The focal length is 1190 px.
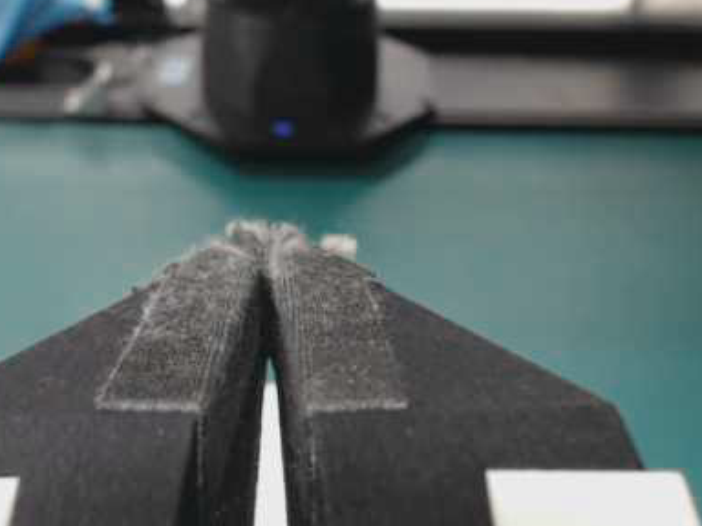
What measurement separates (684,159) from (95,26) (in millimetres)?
467

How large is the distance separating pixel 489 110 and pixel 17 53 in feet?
1.211

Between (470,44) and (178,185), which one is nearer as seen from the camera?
(178,185)

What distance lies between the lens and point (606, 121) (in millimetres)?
856

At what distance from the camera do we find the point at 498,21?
999 mm

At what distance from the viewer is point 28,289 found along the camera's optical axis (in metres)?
0.647

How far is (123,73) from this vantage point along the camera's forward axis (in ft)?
2.904

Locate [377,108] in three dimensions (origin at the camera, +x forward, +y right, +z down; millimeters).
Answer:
(829, 18, -108)

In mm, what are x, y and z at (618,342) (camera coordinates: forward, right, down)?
(640, 142, 42)

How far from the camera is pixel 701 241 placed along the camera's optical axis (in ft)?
2.409

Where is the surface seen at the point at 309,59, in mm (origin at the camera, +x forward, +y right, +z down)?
(781, -27, -135)

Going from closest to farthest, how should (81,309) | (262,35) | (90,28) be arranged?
(81,309) < (262,35) < (90,28)

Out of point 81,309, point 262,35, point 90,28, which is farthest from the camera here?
point 90,28

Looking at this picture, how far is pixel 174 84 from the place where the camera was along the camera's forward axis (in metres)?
0.851

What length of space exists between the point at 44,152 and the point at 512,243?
1.034 ft

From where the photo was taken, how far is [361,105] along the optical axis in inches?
32.48

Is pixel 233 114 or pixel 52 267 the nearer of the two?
pixel 52 267

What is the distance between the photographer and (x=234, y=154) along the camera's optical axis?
793 mm

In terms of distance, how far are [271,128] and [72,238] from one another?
165mm

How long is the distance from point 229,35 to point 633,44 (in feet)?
1.246

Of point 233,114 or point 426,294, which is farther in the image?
point 233,114

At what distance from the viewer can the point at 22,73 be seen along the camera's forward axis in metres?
0.892

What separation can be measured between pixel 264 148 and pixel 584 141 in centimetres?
22.9
